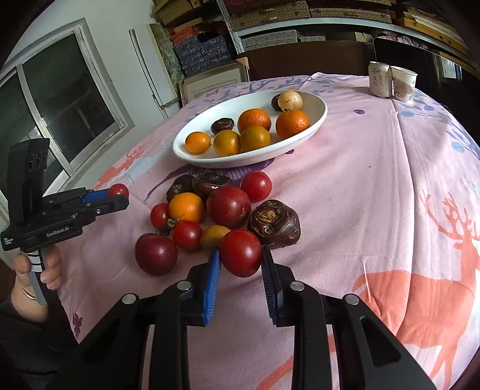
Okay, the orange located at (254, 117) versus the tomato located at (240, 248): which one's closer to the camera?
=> The tomato.
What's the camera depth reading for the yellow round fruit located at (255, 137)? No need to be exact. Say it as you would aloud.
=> Twenty-one centimetres.
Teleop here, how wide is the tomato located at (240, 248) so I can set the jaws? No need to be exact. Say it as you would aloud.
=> Three centimetres.
